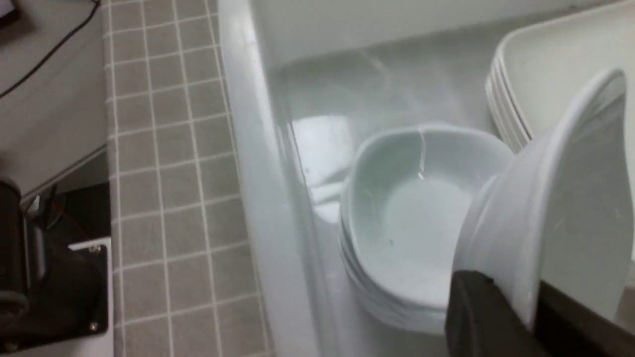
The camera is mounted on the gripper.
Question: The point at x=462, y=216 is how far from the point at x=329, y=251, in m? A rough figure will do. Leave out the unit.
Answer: 0.14

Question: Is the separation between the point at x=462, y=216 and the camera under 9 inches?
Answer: No.

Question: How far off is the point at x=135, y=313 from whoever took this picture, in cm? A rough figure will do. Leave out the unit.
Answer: 40

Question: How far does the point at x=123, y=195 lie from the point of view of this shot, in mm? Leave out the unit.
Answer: 448

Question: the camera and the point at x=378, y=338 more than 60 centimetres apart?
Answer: No.

